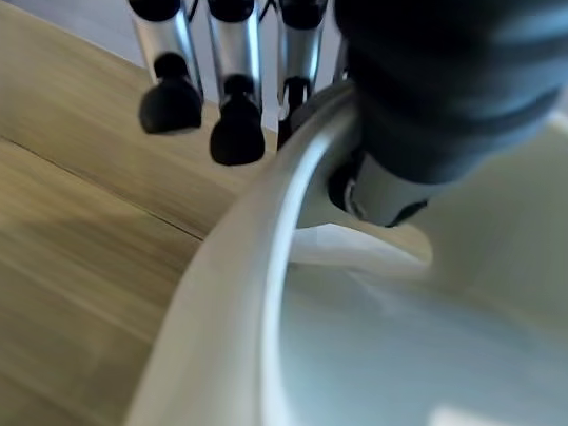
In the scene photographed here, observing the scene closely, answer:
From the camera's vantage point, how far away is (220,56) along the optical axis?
0.130m

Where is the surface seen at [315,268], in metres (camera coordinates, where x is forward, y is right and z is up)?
(0.190, 0.018, -0.032)

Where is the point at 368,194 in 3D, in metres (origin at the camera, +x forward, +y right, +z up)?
(0.097, 0.024, 0.005)

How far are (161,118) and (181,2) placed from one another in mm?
38

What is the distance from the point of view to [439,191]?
8.6 cm

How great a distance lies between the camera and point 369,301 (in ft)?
0.571

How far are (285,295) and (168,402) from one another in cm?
8.8

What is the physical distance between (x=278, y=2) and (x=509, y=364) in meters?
0.157

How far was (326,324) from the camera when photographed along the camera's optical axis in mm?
155

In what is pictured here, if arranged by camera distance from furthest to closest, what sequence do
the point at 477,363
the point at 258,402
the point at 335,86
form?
1. the point at 477,363
2. the point at 335,86
3. the point at 258,402

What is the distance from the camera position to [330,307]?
0.544ft

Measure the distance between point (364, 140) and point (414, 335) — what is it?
0.114 m

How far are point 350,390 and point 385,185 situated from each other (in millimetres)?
86

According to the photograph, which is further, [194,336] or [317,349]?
[317,349]

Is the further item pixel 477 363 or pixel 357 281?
pixel 357 281

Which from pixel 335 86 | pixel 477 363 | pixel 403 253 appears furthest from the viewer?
pixel 403 253

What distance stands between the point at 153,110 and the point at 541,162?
14.8 cm

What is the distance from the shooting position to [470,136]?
0.064m

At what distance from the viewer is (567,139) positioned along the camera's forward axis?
124 millimetres

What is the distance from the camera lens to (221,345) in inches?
2.99

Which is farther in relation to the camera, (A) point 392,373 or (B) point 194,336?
(A) point 392,373

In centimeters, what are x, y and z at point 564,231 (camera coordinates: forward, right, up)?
(14.1, 11.5, -0.8)

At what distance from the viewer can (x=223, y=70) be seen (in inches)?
5.29
